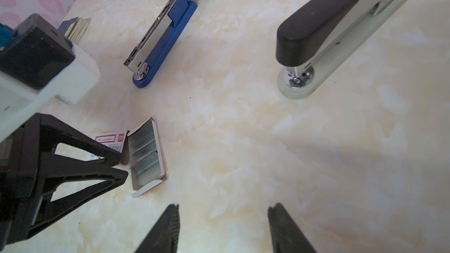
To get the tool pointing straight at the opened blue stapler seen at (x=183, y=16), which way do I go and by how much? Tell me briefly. Just 6 cm to the left and 6 cm up.
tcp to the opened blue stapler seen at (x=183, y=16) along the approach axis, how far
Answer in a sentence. That'd be 27 cm.
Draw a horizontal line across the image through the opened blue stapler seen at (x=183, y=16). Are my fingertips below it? Yes.
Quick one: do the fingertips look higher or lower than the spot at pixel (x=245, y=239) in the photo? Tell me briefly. In the photo, the fingertips appear higher than the spot at pixel (x=245, y=239).
